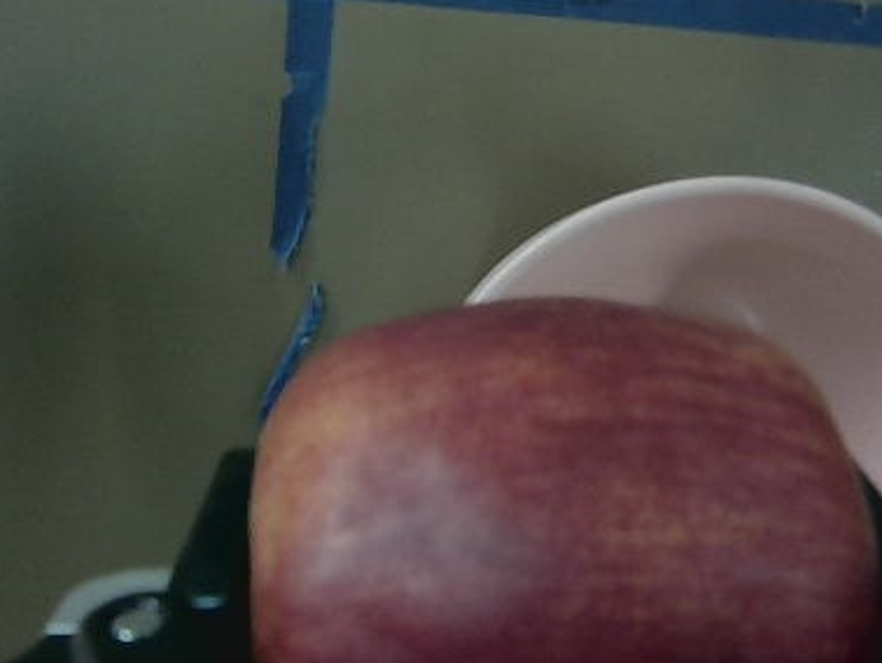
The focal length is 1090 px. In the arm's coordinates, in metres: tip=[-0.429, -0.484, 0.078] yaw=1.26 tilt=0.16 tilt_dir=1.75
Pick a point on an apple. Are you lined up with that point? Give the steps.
Apple: at (565, 563)
Going straight down, the gripper lands at: (531, 503)
Gap right in the picture ≈ -0.004 m
Gap up in the picture ≈ 0.010 m, ignoring height (the point only appears below the landing spot because of the viewpoint)
Picture right, in the arm's axes = (cos(yaw), sin(yaw)) = (cos(1.26), sin(1.26)) = (0.306, 0.952)
Picture up, in the arm's axes = (-sin(yaw), cos(yaw)) = (-0.952, 0.306)
Move = gap right * picture right + gap up * picture up = -0.004 * (0.306, 0.952) + 0.010 * (-0.952, 0.306) = (-0.011, -0.001) m
Target = tip + move = (-0.429, -0.484) + (-0.011, -0.001) = (-0.440, -0.485) m
Length of the move = sqrt((-0.011)^2 + (-0.001)^2) = 0.011 m
Lined up (within 0.02 m)? 0.011 < 0.02, so yes
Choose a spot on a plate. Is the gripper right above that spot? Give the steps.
Plate: at (785, 260)
Going straight down, the gripper lands at: (531, 503)
Gap right in the picture ≈ 0.068 m
Gap up in the picture ≈ 0.024 m
Picture right, in the arm's axes = (cos(yaw), sin(yaw)) = (cos(1.26), sin(1.26)) = (0.306, 0.952)
Picture up, in the arm's axes = (-sin(yaw), cos(yaw)) = (-0.952, 0.306)
Move = gap right * picture right + gap up * picture up = 0.068 * (0.306, 0.952) + 0.024 * (-0.952, 0.306) = (-0.002, 0.072) m
Target = tip + move = (-0.429, -0.484) + (-0.002, 0.072) = (-0.431, -0.412) m
Length of the move = sqrt((-0.002)^2 + 0.072^2) = 0.072 m
Lined up (within 0.02 m)? 0.072 >= 0.02, so no
